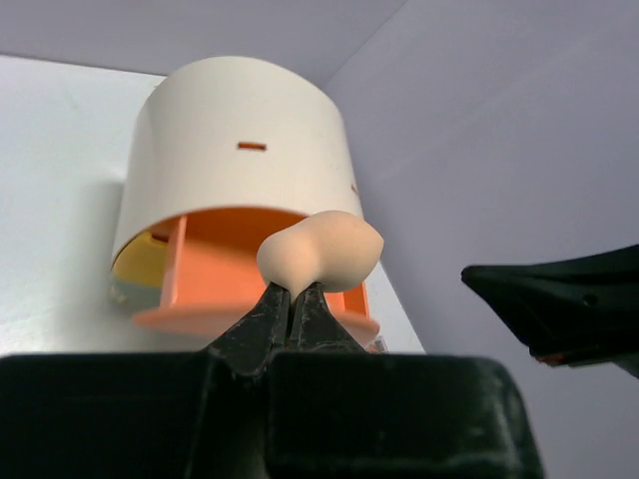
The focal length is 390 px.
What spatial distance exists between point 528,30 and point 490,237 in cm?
33.3

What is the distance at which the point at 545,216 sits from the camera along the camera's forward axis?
0.64 m

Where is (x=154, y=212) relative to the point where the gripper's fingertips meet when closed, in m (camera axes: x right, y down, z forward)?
(-0.111, -0.040, 0.139)

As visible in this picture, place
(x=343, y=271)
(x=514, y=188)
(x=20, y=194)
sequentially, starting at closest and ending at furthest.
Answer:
(x=343, y=271) → (x=20, y=194) → (x=514, y=188)

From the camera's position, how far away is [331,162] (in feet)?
1.16

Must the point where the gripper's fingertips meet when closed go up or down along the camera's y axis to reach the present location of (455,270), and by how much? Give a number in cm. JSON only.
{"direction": "down", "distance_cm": 3.6}

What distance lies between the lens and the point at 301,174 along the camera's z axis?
0.31 m

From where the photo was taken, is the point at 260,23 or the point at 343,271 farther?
the point at 260,23

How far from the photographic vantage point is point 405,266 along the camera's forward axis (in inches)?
31.98

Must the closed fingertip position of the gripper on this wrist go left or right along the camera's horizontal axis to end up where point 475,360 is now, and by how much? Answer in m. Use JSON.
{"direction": "right", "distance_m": 0.020}

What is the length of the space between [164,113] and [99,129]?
0.22m

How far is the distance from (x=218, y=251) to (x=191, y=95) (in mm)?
137

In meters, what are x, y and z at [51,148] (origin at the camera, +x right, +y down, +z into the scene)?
(-0.300, -0.109, 0.446)

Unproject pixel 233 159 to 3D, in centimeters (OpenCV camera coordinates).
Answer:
(-5.9, -6.3, 29.6)

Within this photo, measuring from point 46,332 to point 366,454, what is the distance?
43.3 centimetres

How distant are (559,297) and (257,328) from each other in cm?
25.2

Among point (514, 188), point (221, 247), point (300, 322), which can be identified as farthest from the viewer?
point (514, 188)

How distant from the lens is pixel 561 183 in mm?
612

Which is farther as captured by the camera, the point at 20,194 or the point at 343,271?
the point at 20,194

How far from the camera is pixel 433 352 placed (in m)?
0.78

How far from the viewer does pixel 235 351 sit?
0.259 feet

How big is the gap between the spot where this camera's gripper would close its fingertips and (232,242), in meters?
0.19

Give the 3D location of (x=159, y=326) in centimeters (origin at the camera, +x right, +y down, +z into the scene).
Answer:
(-10.5, 5.8, 26.9)

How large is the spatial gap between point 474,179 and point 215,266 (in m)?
0.55

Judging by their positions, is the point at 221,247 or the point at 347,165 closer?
the point at 221,247

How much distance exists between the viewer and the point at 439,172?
731mm

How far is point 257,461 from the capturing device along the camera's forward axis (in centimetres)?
6.6
